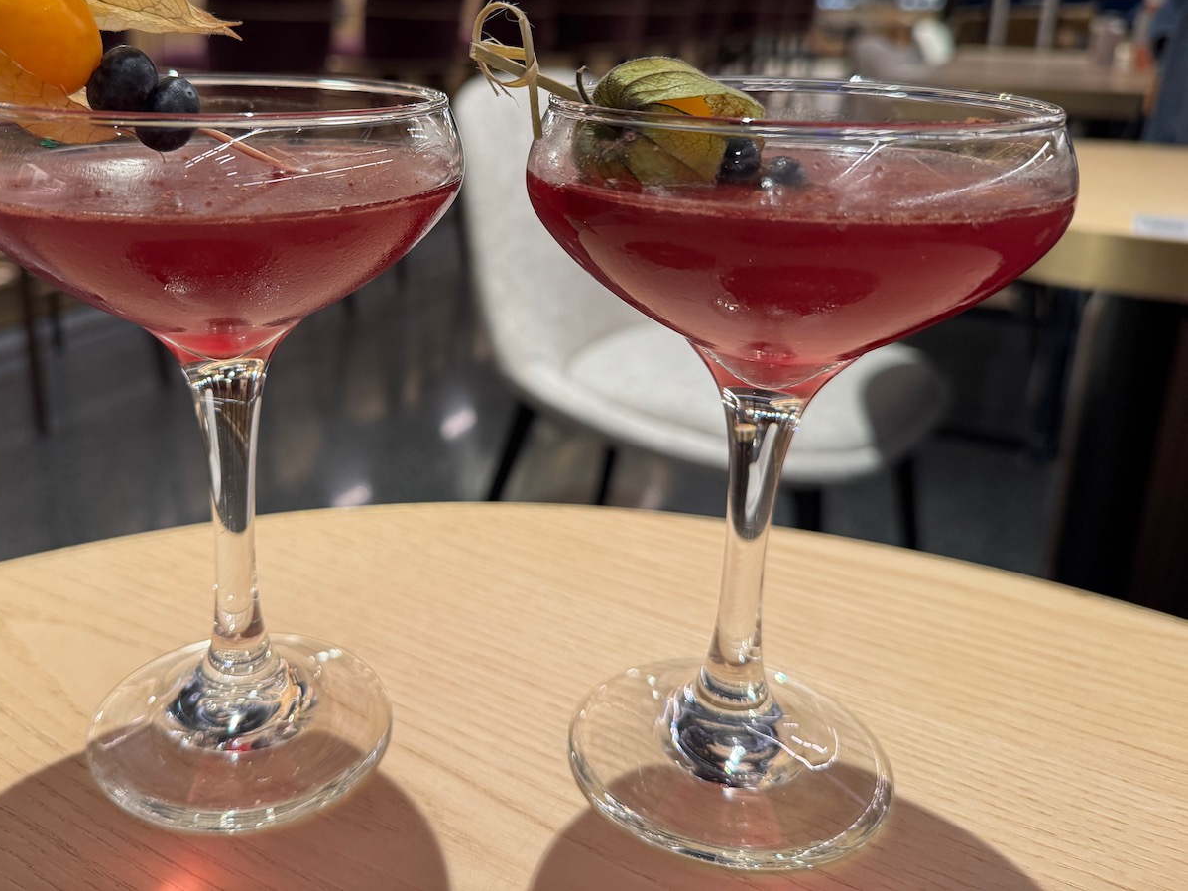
Give the depth of the glass foot at pixel [730, 772] relative to the camera. In inches, please. Leave out the unit. 11
From the camera's viewpoint, is the spot at [216, 198] closer in than the spot at [120, 642]? (yes/no) Yes.
What depth would a depth sensor at the camera report for the spot at [1009, 189] in inches? Leave out the unit. 11
So how far is the spot at [1009, 189] from the glass foot at pixel [730, 772] in inches? Leave out the unit. 5
Where along the depth axis is the coupe glass at pixel [766, 354], counting from the camera in inches? Leave out the unit. 12
In three-dimensional space, how far apart are the orange physalis fruit at pixel [42, 28] and the coupe glass at pixel [766, 354] in inches? Leave out the unit. 6
Measure the straight-line distance from the spot at [188, 261] to the spot at [120, 642]. In inches, please. Leave out the unit. 4
is the orange physalis fruit at pixel [42, 28] closer than 20 in to the camera
(yes/no) Yes.
